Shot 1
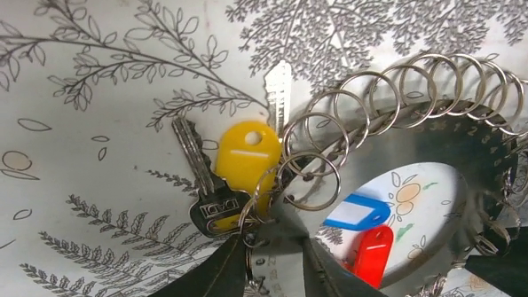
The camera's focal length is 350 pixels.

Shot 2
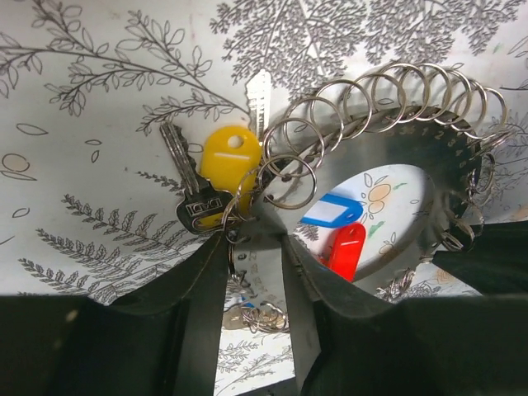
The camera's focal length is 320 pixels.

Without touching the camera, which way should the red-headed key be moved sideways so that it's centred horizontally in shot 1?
left
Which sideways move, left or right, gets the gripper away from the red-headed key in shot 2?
left
